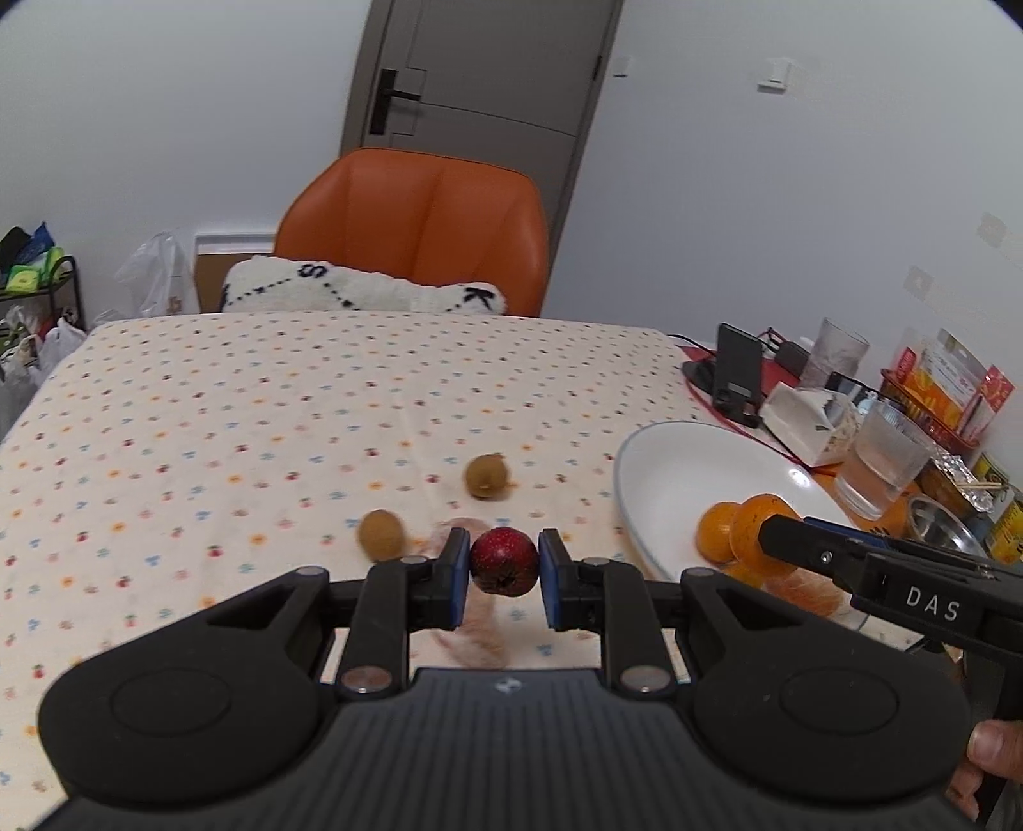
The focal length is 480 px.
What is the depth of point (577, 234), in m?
1.691
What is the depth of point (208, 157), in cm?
115.7
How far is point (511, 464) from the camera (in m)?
0.332
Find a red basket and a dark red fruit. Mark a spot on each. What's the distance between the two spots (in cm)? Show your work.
Red basket: pixel (911, 399), depth ≈ 55.8 cm
Dark red fruit: pixel (502, 558), depth ≈ 13.8 cm
Difference in the image plane ≈ 65.4 cm
Depth difference = 55.8 − 13.8 = 42.0 cm
Straight-line distance = √(difference in the image plane² + depth difference²) = √(65.4² + 42.0²) = 77.7 cm
